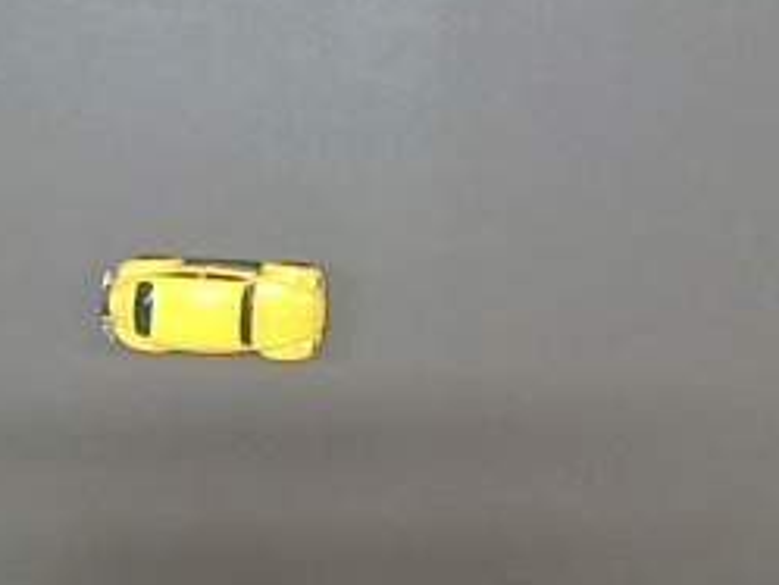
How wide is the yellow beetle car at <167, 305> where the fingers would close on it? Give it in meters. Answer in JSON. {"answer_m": 0.044}
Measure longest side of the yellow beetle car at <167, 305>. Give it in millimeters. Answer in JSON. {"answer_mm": 108}
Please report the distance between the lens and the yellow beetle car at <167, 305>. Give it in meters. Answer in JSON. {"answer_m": 0.581}
